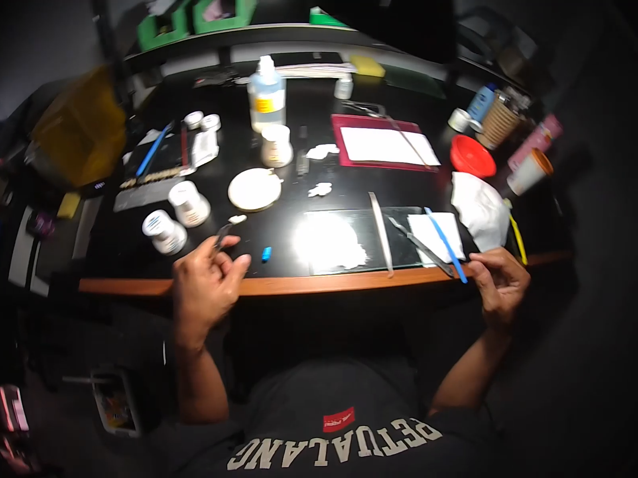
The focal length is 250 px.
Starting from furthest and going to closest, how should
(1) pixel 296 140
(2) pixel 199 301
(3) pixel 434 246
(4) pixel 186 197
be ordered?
1. (1) pixel 296 140
2. (3) pixel 434 246
3. (4) pixel 186 197
4. (2) pixel 199 301

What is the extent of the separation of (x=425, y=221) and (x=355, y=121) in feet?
0.83

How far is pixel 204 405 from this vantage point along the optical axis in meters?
0.27

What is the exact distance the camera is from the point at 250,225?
0.36m

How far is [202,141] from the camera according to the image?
1.341 ft

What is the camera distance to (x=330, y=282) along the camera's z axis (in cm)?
32.9

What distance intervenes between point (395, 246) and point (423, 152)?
0.761 ft

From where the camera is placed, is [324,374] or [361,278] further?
[324,374]

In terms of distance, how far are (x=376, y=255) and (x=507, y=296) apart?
0.20m

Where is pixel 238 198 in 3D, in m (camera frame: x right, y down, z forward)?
(-0.125, -0.065, 0.364)

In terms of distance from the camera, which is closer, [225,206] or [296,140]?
[225,206]

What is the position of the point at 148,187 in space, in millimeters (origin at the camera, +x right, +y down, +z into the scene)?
(-309, -97, 361)

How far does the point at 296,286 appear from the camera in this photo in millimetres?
323

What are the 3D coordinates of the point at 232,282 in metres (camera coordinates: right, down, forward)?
(-0.105, 0.052, 0.280)

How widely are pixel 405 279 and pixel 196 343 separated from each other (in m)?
0.30

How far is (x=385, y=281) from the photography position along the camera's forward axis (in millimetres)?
338

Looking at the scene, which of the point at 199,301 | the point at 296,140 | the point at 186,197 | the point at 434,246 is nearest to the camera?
the point at 199,301

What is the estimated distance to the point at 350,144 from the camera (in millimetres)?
438

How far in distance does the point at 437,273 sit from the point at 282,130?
335 millimetres

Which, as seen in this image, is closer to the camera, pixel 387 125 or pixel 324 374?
pixel 324 374

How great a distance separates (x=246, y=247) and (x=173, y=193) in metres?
0.14

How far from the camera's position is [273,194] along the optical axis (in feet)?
1.24

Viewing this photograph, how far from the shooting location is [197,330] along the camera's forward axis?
0.796 feet
